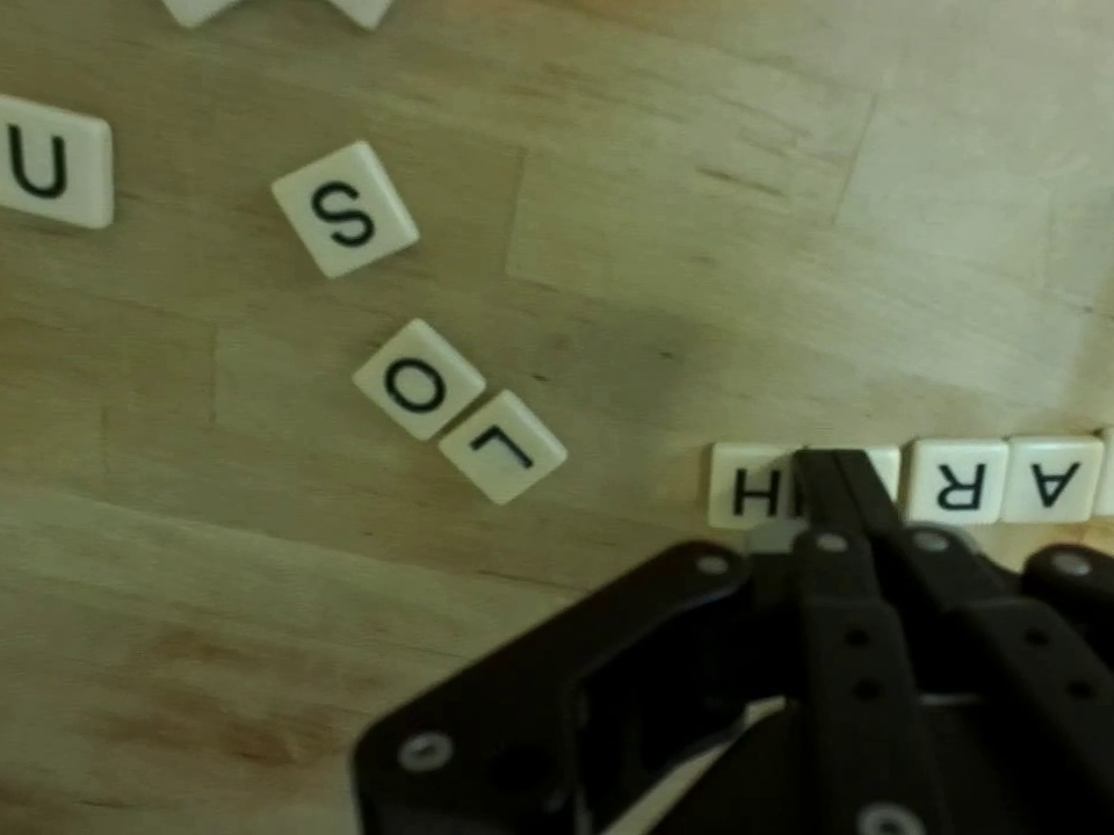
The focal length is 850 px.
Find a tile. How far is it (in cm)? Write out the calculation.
Location: (49, 146)
Endpoints: (34, 214), (61, 109)
Apparent span = sqrt((61 - 34)^2 + (214 - 109)^2) = 108 px
Real span: about 1.9 cm
Distance = focal length * real span / apparent span = 850 * 1.9 / 108 = 15.0 cm
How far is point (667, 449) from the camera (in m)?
0.17
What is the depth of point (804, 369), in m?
0.17
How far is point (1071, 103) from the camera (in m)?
0.14
